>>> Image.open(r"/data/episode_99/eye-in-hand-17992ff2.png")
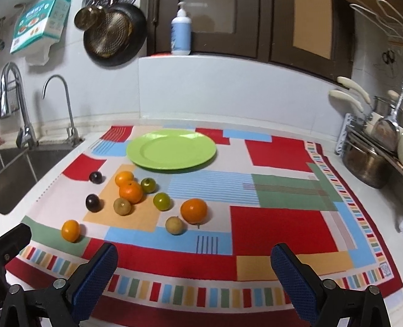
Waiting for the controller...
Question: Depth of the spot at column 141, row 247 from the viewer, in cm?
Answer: Somewhere near 22.2 centimeters.

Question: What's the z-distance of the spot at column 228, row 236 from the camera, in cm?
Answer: It's 25.0 centimeters away.

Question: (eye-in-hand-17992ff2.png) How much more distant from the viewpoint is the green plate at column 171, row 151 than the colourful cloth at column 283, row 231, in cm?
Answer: 19.9 centimeters.

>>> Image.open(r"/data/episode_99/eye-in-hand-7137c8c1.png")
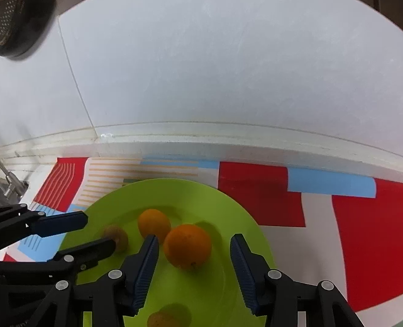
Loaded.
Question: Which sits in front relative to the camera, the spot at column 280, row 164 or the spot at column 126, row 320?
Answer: Looks like the spot at column 126, row 320.

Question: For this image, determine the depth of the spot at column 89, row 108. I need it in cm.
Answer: Depth: 22.3 centimeters.

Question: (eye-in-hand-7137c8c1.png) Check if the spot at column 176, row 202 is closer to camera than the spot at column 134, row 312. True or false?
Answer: false

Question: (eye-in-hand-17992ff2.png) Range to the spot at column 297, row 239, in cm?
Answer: The camera is 24.6 centimeters from the spot at column 297, row 239.

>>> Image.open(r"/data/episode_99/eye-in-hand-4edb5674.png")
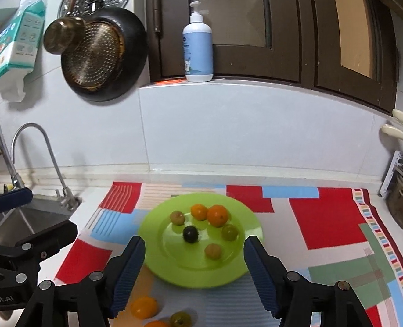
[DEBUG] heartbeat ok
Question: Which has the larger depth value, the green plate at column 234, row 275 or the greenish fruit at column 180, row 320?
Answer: The green plate lies farther out.

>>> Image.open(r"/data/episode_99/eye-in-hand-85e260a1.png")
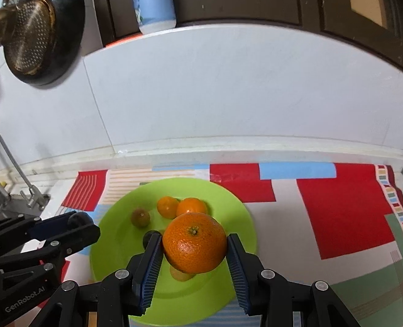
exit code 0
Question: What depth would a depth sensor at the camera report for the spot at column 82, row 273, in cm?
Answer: It's roughly 18.8 centimeters from the lens.

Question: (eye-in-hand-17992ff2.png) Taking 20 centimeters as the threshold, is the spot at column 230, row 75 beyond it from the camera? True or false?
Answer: true

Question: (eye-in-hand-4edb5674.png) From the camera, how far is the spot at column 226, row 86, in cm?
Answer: The spot at column 226, row 86 sits about 35.1 centimeters away.

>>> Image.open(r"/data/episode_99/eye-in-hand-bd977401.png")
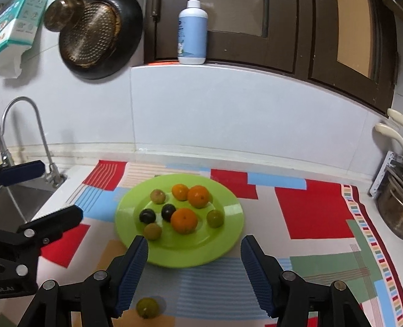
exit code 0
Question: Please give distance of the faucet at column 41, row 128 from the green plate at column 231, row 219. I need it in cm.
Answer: My estimate is 46.4 centimeters.

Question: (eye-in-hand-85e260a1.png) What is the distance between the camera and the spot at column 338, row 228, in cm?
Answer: Somewhere near 20.8 centimeters.

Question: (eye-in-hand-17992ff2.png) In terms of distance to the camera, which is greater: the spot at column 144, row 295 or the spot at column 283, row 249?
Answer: That would be the spot at column 144, row 295.

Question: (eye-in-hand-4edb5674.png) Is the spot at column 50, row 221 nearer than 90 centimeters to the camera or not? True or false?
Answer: true

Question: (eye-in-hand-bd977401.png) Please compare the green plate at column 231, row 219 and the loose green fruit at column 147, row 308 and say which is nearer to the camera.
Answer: The loose green fruit is closer.

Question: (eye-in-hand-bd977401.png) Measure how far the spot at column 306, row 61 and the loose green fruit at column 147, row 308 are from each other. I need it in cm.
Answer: They're about 56.3 centimeters apart.

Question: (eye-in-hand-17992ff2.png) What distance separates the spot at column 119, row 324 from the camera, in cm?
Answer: 12.7 centimeters or so.

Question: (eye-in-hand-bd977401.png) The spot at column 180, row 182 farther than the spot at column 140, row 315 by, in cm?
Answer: Roughly 22.9 centimeters.

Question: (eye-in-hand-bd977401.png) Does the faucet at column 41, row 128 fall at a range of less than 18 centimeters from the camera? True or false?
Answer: false

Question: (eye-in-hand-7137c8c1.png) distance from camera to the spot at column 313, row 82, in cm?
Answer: Looks like 16.1 centimeters.

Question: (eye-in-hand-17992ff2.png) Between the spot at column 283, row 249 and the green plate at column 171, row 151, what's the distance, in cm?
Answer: Best guess: 39.8 centimeters.

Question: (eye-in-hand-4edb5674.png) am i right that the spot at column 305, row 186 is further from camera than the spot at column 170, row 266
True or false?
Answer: true

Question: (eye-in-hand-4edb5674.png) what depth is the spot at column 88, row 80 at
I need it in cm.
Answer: The spot at column 88, row 80 sits about 31.4 centimeters away.

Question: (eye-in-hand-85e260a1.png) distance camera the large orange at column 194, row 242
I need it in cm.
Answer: It's 9.3 centimeters away.

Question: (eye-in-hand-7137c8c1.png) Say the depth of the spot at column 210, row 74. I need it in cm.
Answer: Estimated at 18.0 centimeters.

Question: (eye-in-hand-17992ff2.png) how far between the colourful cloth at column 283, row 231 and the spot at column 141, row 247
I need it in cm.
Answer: It's about 21.4 centimeters.

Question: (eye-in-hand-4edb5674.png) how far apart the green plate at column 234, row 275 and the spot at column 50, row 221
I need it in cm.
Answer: About 46.8 centimeters, straight-line.

